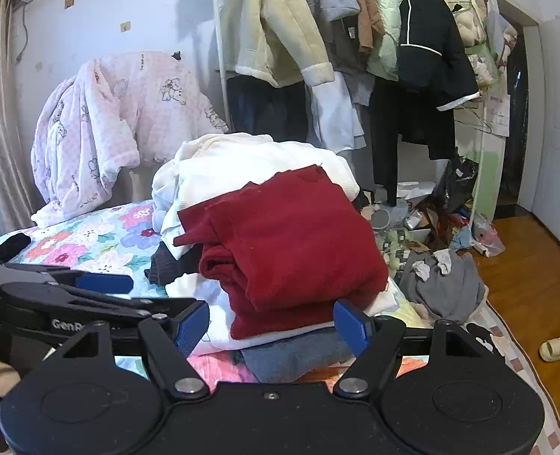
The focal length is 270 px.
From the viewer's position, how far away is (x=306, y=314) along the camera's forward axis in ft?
0.876

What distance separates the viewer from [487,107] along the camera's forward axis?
129.4 centimetres

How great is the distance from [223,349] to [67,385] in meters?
0.270

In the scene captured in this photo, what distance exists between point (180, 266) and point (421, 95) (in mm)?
1200

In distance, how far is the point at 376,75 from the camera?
1.059 metres

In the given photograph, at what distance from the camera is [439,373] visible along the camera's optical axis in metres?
0.054

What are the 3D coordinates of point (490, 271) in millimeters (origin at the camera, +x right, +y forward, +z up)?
(1179, 1209, -223)

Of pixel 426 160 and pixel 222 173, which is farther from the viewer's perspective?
pixel 426 160

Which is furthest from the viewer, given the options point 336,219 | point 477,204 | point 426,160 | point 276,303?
point 477,204

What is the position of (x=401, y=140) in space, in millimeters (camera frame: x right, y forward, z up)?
(616, 1271, 449)

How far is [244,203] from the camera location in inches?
13.43

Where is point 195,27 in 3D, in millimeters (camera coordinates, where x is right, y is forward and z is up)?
(-418, 1102, 1027)

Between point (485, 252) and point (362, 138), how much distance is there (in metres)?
1.038

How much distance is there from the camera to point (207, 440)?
0.039m

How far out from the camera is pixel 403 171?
1.384 m

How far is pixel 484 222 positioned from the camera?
4.881 ft

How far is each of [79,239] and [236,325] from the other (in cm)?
67.9

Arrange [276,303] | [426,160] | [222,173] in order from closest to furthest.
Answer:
[276,303] < [222,173] < [426,160]

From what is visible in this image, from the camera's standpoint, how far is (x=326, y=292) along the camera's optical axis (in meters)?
0.250

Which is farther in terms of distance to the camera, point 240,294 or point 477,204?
point 477,204

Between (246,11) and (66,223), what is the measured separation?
3.300 feet

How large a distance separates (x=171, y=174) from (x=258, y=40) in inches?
24.27

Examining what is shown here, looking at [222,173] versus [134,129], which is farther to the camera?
[134,129]
